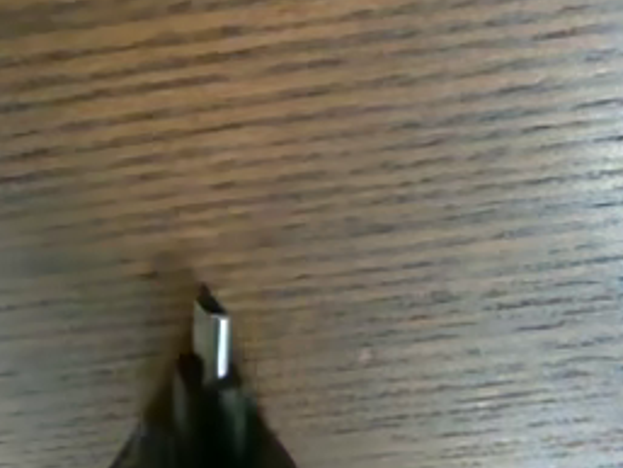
(1) Tell me how far into the scene the point at <248, 277> sits, measured from the camera.
(a) 16.8 centimeters
(b) 8.6 centimeters
Solution: (b)
(2) Tell me how far into the scene the point at <355, 134> sits, measured from the camera.
(a) 5.0 centimeters
(b) 12.1 centimeters
(c) 7.8 centimeters
Solution: (c)
(3) Tell me how far into the scene the point at <481, 202> sits, measured from the camera.
(a) 5.1 centimeters
(b) 8.4 centimeters
Solution: (b)
(4) Tell me how far into the scene the point at <124, 209> sits, measured from the camera.
(a) 8.0 centimeters
(b) 5.1 centimeters
Solution: (a)
(5) Tell me how far into the scene the point at <66, 464> sits, measured from the camera.
(a) 6.2 centimeters
(b) 9.7 centimeters
Solution: (b)
(6) Tell me how far into the scene the point at <265, 173> sits, measured from the camera.
(a) 7.9 centimeters
(b) 12.4 centimeters
Solution: (a)
(7) how far away is the point at <71, 166> from the camera in this shot
(a) 4.0 centimeters
(b) 7.7 centimeters
(c) 14.8 centimeters
(d) 28.5 centimeters
Solution: (b)
(8) Distance of the point at <124, 209> relative to the point at <248, 277>?
Solution: 1.5 centimeters
